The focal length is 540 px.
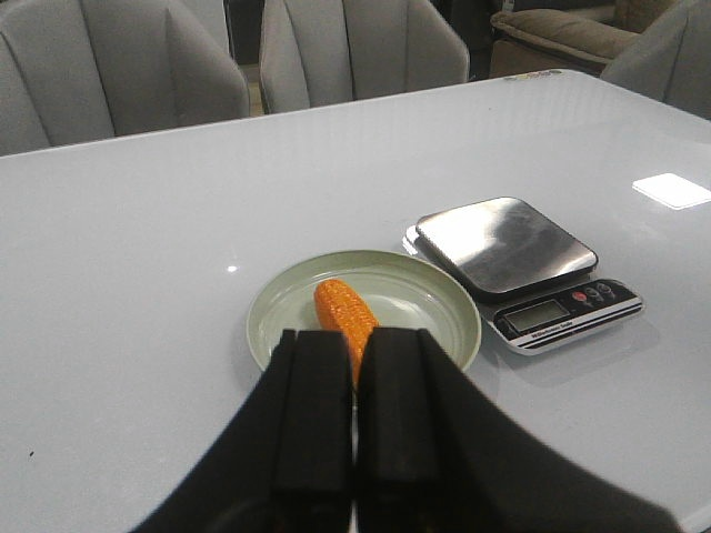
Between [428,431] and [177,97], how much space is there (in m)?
1.13

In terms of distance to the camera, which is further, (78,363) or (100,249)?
(100,249)

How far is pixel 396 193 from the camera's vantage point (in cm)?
70.3

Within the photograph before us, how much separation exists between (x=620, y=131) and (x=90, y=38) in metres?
0.97

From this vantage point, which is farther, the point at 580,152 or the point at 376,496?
the point at 580,152

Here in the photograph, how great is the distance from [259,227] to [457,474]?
581 millimetres

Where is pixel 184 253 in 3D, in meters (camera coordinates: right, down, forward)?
(-0.187, 0.013, 0.594)

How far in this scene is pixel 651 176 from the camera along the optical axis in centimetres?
73.9

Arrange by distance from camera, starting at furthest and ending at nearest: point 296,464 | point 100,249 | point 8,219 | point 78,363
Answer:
point 8,219 > point 100,249 > point 78,363 > point 296,464

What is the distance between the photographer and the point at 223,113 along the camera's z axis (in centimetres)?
109.6

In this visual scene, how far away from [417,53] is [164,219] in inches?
31.96

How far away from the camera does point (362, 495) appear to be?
0.268 ft

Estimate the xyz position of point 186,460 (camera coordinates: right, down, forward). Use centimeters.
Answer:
(-12.0, 15.3, 38.5)

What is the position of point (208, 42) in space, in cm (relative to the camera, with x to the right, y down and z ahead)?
(-29.0, -39.0, 107.4)

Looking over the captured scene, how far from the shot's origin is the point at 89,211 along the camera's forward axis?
0.67 metres

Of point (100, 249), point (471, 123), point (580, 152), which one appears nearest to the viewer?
point (100, 249)

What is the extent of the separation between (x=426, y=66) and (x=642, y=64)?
44.2 cm

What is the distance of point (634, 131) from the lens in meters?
0.86

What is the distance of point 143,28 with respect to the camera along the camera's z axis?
106.3cm

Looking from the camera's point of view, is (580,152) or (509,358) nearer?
(509,358)

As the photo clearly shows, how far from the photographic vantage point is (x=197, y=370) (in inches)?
17.89

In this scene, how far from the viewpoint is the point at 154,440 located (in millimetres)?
399

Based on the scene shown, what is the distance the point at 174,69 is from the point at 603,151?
80.1 cm
